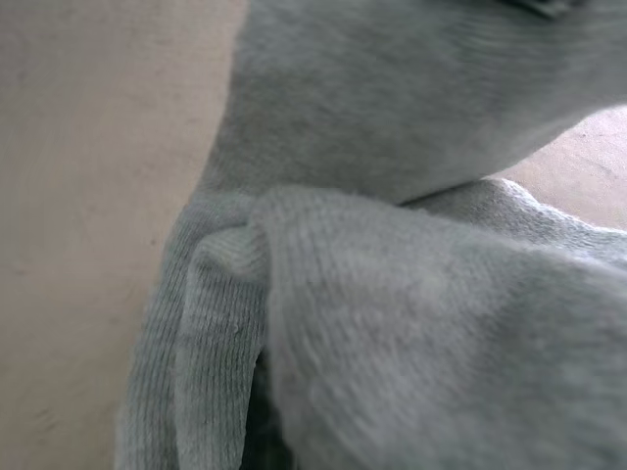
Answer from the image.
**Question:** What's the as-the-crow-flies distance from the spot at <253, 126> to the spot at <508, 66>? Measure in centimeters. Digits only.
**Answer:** 6.2

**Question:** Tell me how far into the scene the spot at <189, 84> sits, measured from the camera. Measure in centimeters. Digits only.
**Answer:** 11.7

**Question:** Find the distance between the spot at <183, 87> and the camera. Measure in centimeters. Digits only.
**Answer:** 11.7

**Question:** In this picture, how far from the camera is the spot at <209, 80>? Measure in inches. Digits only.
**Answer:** 4.7

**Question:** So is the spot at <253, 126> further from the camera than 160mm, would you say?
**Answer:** No.

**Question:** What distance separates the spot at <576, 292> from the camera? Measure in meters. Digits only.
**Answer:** 0.084

